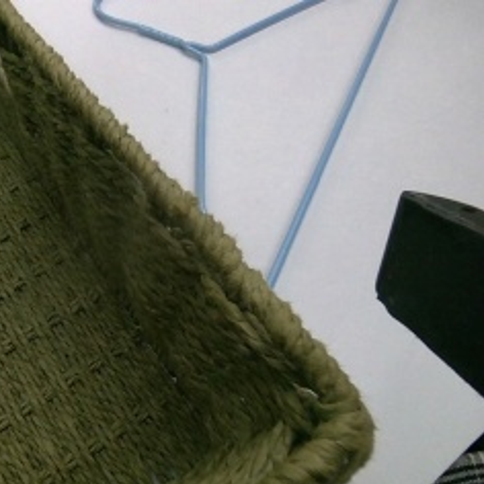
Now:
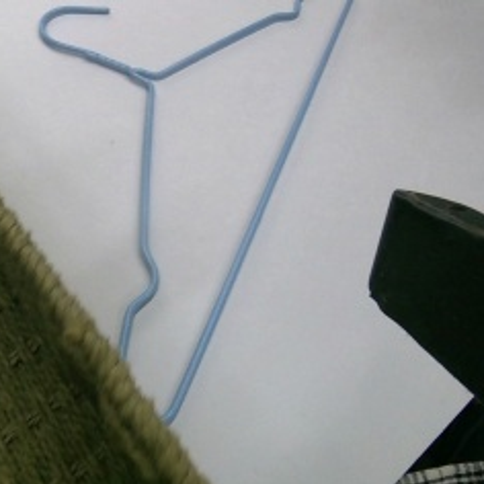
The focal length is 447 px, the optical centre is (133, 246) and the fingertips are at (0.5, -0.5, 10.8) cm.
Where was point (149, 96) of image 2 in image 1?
[203, 69]
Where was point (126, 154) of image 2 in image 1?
[180, 122]
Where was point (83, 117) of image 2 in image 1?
[137, 87]
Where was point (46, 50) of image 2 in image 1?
[100, 25]
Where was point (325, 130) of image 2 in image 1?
[381, 100]
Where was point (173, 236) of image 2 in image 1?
[227, 202]
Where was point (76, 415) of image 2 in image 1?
[138, 361]
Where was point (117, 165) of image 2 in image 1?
[172, 131]
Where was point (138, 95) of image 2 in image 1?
[191, 67]
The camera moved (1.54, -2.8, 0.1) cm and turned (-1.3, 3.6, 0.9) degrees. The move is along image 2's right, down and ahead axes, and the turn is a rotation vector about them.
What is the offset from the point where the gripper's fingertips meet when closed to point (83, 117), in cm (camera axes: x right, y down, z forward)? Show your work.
In image 1: (137, 87)
Lens distortion: small
Corrected for the turn = (137, 87) rotated by (1.3, -3.6, -0.9) degrees = (106, 75)
Shift in y = 75 − 117 = -42 px
Pixels from centre = 75 − 246 = -171 px
Depth = (focal length × move down − pixels from centre × move ahead) ÷ shift = (447 × (-2.8) − (-171) × 0.1) ÷ (-42) = (-1251.6 − (-17.1)) ÷ (-42) = -1234.5 ÷ (-42) = 29.4 cm
Right of the camera = (x − centre x) × depth ÷ focal length = (83 − 133) × 29.4 ÷ 447 = -3.3 cm
Down from the camera = (y − centre y) × depth ÷ focal length = (117 − 246) × 29.4 ÷ 447 = -8.5 cm
From the fingertips = (right, down, depth) − fingertips = (-3.3, -8.5, 29.4) − (0.5, -0.5, 10.8) = (-3.8, -8.0, 18.6) cm
Is that point where the fingertips would close? no
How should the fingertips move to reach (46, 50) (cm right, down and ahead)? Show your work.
In image 1: (100, 25)
Lens distortion: small
Corrected for the turn = (100, 25) rotated by (1.3, -3.6, -0.9) degrees = (67, 11)
Shift in y = 11 − 50 = -39 px
Pixels from centre = 11 − 246 = -235 px
Depth = (focal length × move down − pixels from centre × move ahead) ÷ shift = (447 × (-2.8) − (-235) × 0.1) ÷ (-39) = (-1251.6 − (-23.5)) ÷ (-39) = -1228.1 ÷ (-39) = 31.5 cm
Right of the camera = (x − centre x) × depth ÷ focal length = (46 − 133) × 31.5 ÷ 447 = -6.1 cm
Down from the camera = (y − centre y) × depth ÷ focal length = (50 − 246) × 31.5 ÷ 447 = -13.8 cm
From the fingertips = (right, down, depth) − fingertips = (-6.1, -13.8, 31.5) − (0.5, -0.5, 10.8) = (-6.6, -13.3, 20.7) cm
Is that point where the fingertips would close? no
